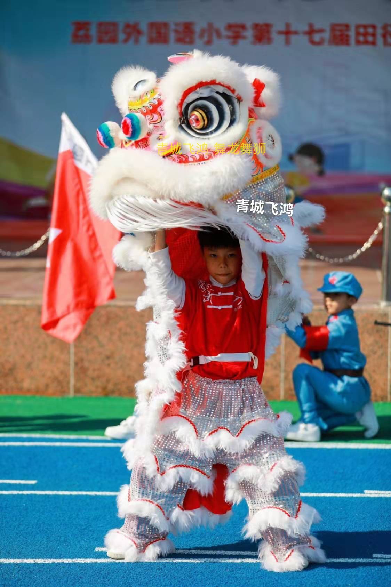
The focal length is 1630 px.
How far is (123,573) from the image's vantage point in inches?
291

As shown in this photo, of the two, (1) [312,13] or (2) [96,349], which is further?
(1) [312,13]

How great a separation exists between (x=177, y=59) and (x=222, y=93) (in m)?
0.37

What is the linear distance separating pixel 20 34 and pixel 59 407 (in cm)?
944

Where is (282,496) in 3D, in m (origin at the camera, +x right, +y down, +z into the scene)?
(0.40, 0.92, 7.43)

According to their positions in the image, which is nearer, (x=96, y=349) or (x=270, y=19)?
(x=96, y=349)

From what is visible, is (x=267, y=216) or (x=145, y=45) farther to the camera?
(x=145, y=45)

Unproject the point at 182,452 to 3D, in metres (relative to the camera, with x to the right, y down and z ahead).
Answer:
(-0.06, 0.74, 7.57)

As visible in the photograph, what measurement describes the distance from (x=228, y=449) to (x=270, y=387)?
7141 millimetres

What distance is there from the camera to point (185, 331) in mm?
7805

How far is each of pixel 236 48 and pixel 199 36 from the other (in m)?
0.54

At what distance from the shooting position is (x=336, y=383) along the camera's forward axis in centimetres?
1199

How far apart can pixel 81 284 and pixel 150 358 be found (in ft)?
16.8

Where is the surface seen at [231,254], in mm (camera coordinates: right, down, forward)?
(171, -187, 7745)

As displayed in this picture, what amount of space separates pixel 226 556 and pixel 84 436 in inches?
189

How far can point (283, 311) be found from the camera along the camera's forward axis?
8.02 metres

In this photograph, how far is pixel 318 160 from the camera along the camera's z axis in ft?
75.3

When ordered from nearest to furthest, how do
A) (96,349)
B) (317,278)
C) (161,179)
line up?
(161,179), (96,349), (317,278)

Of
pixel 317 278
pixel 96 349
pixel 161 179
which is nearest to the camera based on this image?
pixel 161 179

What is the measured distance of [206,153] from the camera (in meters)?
7.19

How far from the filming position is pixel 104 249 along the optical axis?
513 inches

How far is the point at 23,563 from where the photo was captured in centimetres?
771

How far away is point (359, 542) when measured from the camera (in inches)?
324
